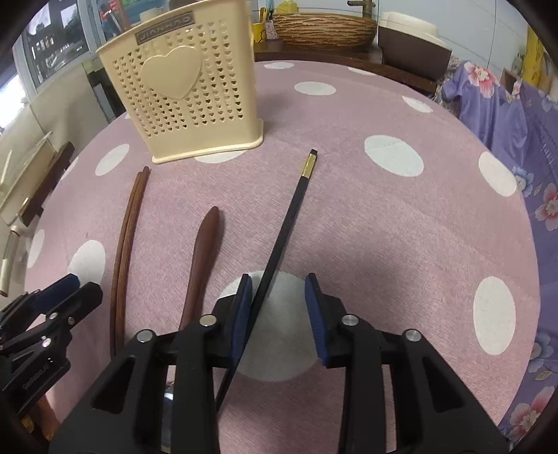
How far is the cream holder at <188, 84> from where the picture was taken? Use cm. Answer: ~14.3 centimeters
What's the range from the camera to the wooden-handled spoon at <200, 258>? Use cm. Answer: ~13.6 centimeters
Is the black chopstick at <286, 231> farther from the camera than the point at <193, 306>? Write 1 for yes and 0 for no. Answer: 1
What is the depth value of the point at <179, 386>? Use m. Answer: ~0.044 meters
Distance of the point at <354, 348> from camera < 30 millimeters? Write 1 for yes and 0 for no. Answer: 0
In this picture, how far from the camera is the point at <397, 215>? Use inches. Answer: ~6.0 inches
